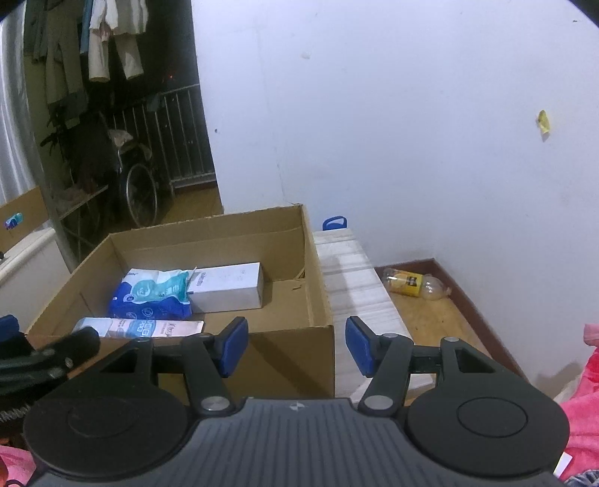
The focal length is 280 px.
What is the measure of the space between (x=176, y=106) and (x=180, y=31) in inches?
25.30

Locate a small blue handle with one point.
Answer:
(335,223)

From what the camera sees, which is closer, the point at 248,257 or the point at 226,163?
the point at 248,257

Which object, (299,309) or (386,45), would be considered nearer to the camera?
(299,309)

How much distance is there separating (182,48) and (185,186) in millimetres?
1168

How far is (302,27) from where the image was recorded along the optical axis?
65.0 cm

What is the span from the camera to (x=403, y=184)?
89.7cm

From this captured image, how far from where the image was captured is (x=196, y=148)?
6.671 ft

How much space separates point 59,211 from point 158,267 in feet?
3.647

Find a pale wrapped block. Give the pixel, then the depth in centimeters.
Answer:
(356,285), 38.9 centimeters

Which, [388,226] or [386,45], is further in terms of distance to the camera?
[388,226]

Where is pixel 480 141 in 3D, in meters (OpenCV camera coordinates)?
(0.522, -0.333, 0.623)

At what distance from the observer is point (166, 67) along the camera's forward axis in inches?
62.57

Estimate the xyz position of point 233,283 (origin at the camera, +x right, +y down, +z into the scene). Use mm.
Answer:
(-78, 31, 334)

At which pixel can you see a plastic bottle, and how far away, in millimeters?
[414, 287], 946 millimeters

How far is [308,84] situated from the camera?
759mm

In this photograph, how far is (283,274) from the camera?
391 mm

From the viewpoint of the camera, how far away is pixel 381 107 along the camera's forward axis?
0.766 m

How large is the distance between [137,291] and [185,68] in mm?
2053

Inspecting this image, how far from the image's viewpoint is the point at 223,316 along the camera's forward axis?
335mm
